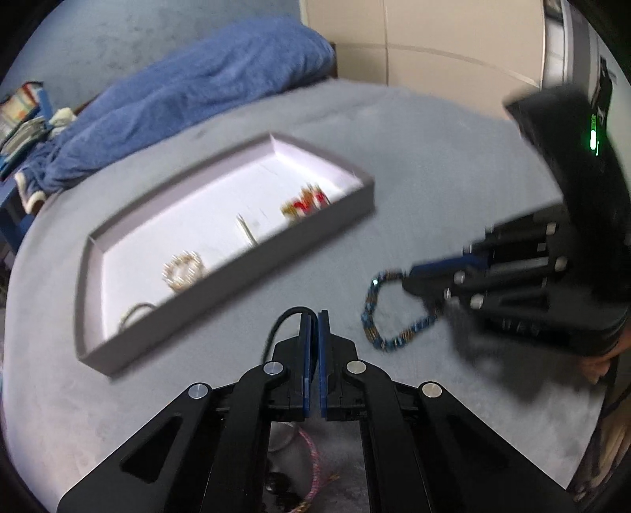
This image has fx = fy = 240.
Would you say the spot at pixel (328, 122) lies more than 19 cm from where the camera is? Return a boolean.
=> true
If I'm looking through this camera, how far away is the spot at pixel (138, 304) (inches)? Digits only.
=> 6.9
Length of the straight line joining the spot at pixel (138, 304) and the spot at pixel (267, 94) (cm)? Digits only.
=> 84.2
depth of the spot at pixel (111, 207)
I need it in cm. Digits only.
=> 32.3
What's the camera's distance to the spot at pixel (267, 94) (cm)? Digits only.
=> 71.9
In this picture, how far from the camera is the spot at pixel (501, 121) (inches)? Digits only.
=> 16.6
